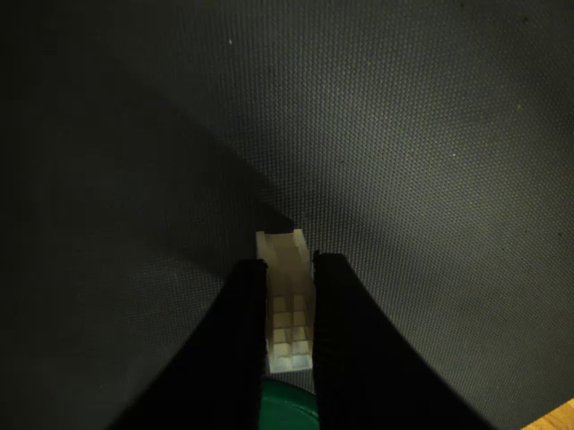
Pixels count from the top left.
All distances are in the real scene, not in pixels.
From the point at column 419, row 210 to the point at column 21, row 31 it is 4 inches.
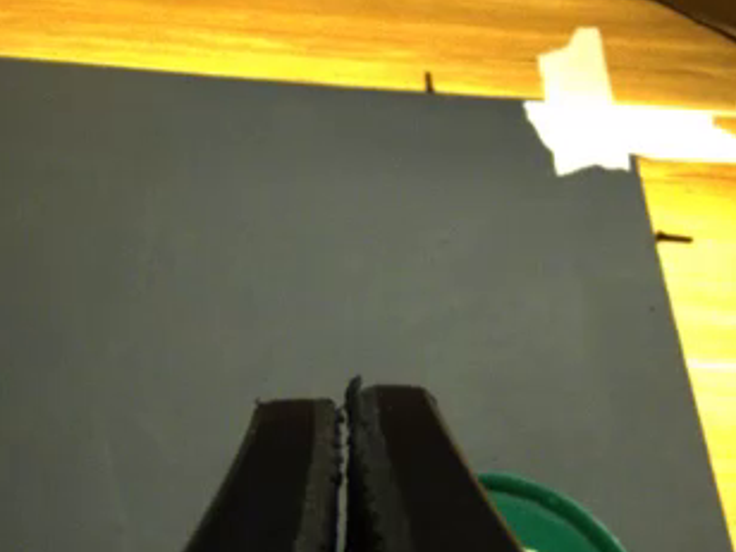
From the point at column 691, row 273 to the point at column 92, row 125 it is 7 inches.
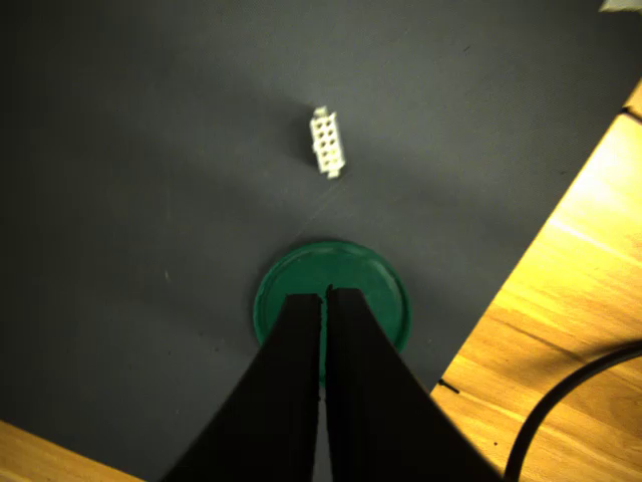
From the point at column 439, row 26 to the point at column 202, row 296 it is 6 inches.
